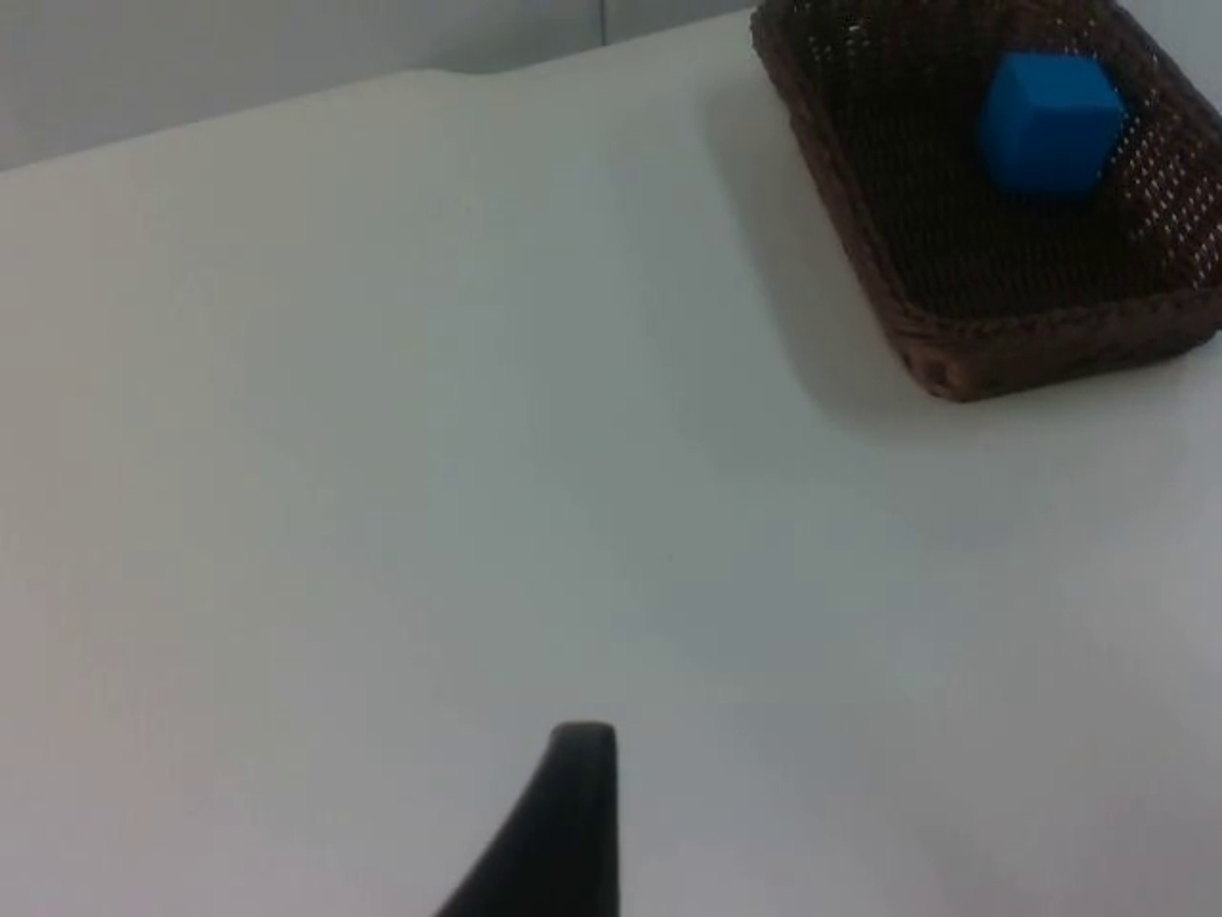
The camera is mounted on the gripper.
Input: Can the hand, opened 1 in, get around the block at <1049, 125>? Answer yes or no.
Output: No.
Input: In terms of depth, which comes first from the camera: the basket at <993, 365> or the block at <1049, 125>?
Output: The basket.
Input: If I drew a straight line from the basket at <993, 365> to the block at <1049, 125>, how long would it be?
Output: 6.4 in.
